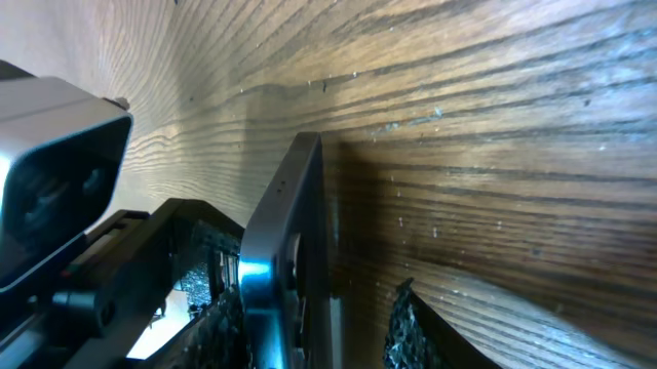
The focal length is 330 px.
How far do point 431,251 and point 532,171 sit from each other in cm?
4.2

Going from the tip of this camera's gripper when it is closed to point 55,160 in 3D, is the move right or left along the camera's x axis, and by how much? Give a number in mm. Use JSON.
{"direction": "left", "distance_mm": 62}

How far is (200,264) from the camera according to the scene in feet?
0.526

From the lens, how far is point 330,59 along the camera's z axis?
4.62 inches

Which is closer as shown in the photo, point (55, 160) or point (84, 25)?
point (55, 160)

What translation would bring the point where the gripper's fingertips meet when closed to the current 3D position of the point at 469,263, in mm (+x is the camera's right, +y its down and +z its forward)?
(43, -11, 5)

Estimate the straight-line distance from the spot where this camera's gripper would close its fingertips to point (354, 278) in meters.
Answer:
0.052

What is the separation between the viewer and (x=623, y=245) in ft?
0.229

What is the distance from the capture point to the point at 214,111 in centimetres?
20.0

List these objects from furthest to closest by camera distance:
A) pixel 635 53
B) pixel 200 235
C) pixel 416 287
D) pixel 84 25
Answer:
pixel 84 25 → pixel 200 235 → pixel 416 287 → pixel 635 53

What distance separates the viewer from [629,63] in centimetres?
6.1

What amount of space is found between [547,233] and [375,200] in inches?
2.16

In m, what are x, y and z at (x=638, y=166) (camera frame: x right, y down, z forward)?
(0.061, -0.003, 0.065)

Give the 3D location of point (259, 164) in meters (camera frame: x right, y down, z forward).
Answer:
(-0.035, -0.010, 0.178)

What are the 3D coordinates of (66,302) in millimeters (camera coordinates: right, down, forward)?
(-83, 38, 105)

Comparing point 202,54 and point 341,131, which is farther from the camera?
point 202,54

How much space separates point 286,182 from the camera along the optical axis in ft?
0.286

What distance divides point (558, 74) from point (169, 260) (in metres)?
0.161

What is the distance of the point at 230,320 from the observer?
0.072 metres

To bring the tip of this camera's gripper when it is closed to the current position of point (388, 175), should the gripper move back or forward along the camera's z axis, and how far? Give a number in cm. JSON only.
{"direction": "forward", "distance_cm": 1.8}

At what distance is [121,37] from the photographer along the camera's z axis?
0.992 feet

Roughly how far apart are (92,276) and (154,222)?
0.122 ft

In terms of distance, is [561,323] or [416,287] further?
[416,287]

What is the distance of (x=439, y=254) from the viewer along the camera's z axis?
10.7 centimetres

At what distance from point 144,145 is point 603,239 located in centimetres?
38.5

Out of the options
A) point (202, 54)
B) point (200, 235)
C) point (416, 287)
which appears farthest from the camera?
point (202, 54)

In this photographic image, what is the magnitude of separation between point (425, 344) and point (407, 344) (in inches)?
0.58
